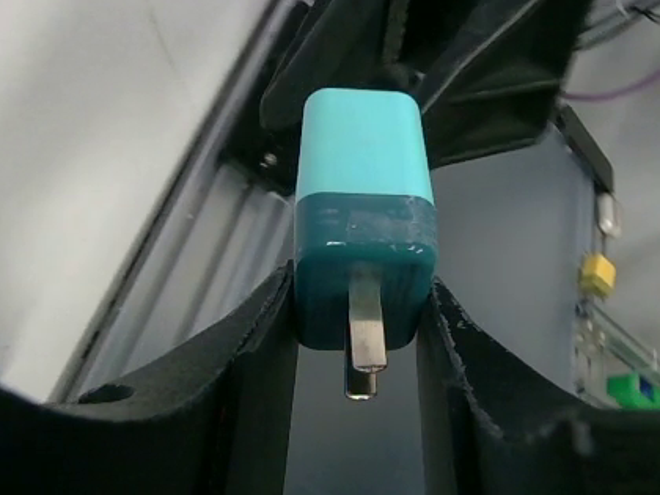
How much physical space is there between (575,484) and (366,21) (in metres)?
0.19

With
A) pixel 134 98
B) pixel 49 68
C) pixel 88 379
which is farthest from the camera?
pixel 134 98

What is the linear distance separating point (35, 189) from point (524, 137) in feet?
1.01

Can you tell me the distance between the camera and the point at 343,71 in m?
0.20

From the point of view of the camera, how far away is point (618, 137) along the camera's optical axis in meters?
0.91

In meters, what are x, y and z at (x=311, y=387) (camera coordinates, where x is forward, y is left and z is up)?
(0.097, 0.003, -0.021)

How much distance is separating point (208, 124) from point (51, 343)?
199 mm

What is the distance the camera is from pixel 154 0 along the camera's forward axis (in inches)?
19.08

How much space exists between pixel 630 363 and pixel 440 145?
73.0 centimetres

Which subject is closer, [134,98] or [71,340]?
[71,340]

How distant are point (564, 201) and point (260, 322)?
2.595 feet

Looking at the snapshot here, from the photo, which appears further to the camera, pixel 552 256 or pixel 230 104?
pixel 552 256

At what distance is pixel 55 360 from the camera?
376 millimetres

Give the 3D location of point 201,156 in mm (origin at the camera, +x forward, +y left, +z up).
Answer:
(472, 96, 69)

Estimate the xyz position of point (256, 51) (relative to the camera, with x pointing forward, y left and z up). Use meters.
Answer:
(0.533, 0.063, 0.171)

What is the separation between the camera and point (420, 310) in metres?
0.12

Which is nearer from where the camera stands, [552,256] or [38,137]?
[38,137]

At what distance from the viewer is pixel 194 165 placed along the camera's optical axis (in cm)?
46.7

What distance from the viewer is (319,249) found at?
4.39 inches

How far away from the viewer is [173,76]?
0.48 m

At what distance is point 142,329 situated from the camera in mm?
411

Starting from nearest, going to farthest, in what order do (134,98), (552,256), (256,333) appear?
(256,333), (134,98), (552,256)

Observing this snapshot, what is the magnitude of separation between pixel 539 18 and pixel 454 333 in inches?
5.24
